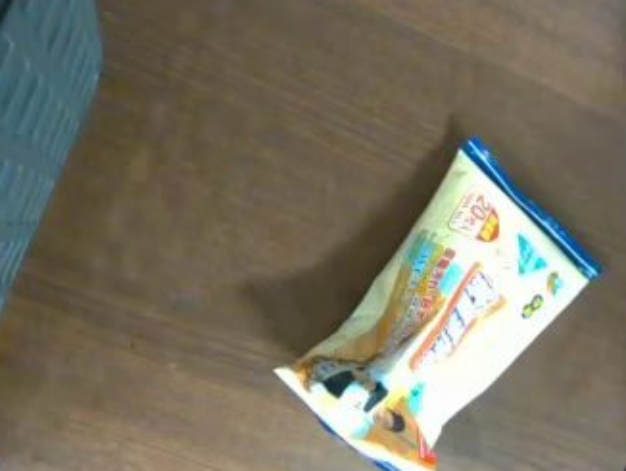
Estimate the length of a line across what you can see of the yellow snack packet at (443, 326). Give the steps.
Real size ≈ 20.6 cm
Edges: (347, 442), (539, 211)
Apparent size = √((539 − 347)² + (442 − 211)²) = 300 px
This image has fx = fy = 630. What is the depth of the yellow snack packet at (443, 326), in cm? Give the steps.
Depth = focal length × real size ÷ apparent size = 630 × 20.6 ÷ 300 = 43.3 cm
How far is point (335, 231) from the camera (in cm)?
43.6
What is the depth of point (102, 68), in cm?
41.1
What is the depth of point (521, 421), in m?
0.458
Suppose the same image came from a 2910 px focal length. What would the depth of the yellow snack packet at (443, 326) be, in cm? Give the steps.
Depth = focal length × real size ÷ apparent size = 2910 × 20.6 ÷ 300 = 199.8 cm
